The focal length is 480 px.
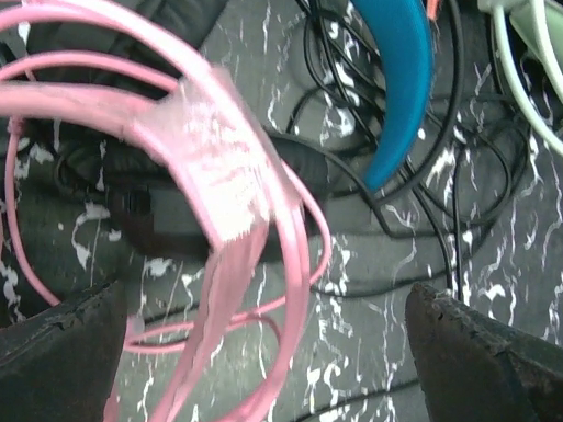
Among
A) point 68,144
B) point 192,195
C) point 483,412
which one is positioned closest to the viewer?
point 483,412

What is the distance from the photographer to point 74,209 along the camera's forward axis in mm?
254

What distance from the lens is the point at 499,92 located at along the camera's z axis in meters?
0.34

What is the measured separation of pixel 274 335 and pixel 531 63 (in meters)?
0.27

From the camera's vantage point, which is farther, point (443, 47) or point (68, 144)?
point (443, 47)

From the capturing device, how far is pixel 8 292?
245mm

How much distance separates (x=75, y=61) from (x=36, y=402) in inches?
4.90

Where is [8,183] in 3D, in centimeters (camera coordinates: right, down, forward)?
(-13.9, -1.4, 23.8)

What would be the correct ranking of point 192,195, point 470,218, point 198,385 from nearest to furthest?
1. point 192,195
2. point 198,385
3. point 470,218

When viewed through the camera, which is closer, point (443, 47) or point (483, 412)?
point (483, 412)

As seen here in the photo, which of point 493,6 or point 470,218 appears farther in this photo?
point 470,218

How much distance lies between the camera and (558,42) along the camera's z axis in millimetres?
271

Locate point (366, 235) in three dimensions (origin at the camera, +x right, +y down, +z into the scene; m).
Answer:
(0.056, 0.016, 0.314)

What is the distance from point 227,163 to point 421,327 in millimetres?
71

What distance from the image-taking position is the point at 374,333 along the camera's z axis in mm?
320

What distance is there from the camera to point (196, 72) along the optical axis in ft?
0.43

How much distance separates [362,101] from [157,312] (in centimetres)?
18.2

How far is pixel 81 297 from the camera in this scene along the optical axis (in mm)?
123

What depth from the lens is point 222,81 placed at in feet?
0.45

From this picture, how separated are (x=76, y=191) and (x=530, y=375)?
0.24m

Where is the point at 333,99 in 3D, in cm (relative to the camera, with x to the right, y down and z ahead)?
(3.2, -6.9, 29.9)

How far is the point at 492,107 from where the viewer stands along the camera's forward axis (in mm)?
343

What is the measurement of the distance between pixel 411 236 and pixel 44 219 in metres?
0.23
